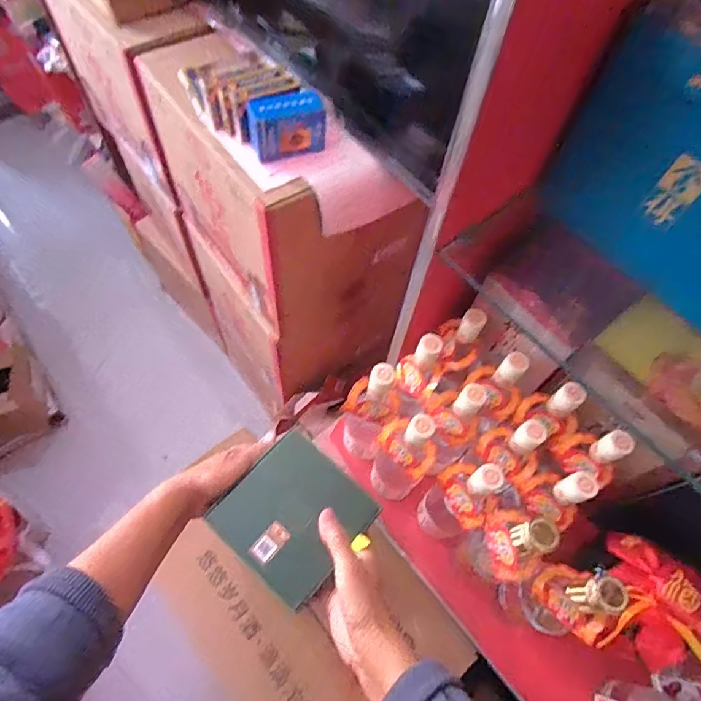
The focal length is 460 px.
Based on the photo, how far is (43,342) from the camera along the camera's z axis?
1.647 metres

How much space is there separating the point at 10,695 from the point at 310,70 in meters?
0.797

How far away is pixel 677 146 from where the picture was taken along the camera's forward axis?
442mm

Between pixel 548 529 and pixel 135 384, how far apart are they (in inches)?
62.66

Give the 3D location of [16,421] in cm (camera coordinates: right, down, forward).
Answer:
(-88.0, 18.7, 122.7)

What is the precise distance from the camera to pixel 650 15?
38.0 cm

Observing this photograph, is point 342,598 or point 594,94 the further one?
point 594,94

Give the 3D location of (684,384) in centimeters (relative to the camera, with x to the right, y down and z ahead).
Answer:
(37.0, 3.8, 51.6)

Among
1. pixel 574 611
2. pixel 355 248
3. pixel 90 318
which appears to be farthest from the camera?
pixel 90 318

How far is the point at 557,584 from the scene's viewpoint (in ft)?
1.696

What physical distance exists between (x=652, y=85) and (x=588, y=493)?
40.1cm

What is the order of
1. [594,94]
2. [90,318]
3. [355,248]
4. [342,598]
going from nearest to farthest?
[342,598], [594,94], [355,248], [90,318]

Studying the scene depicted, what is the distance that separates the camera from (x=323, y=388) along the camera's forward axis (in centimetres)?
102.5

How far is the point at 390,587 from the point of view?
2.274 ft

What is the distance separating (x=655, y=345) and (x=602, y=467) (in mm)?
164

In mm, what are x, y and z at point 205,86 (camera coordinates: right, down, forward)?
(-181, -331, 584)

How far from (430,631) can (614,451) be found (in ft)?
1.259

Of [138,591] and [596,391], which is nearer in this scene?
[138,591]

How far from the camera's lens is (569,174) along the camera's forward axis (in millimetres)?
510

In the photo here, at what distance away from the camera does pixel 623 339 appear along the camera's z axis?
21.51 inches

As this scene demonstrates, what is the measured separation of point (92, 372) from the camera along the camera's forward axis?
168.0 cm

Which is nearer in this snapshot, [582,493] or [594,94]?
[594,94]

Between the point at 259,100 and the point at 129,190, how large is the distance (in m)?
1.034
